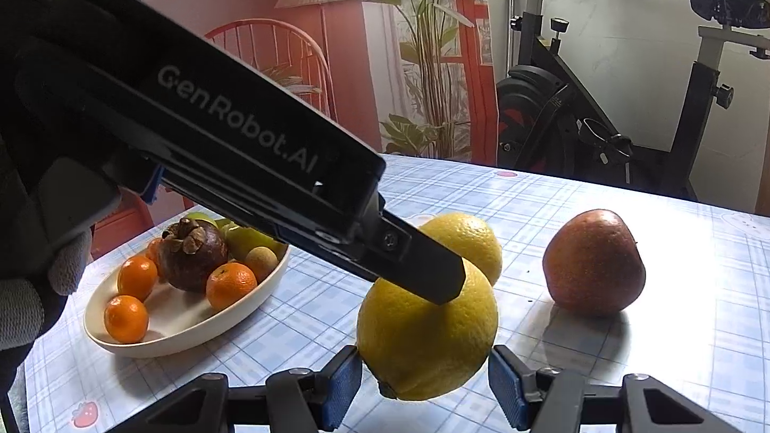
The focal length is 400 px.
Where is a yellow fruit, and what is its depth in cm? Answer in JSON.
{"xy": [424, 348], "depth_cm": 12.1}
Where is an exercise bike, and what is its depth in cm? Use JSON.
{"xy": [553, 130], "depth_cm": 109.1}
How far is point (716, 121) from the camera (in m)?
0.87
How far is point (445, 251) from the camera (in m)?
0.12
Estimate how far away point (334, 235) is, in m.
0.08
